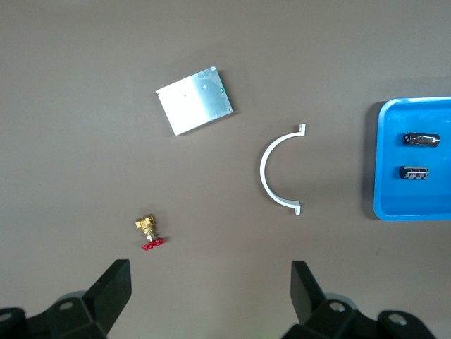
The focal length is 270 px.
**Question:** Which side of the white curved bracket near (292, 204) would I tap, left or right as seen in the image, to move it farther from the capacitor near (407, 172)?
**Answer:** right

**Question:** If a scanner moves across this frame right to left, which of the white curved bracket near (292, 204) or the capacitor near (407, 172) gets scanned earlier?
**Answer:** the capacitor

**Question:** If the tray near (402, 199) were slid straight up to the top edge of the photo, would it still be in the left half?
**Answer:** no

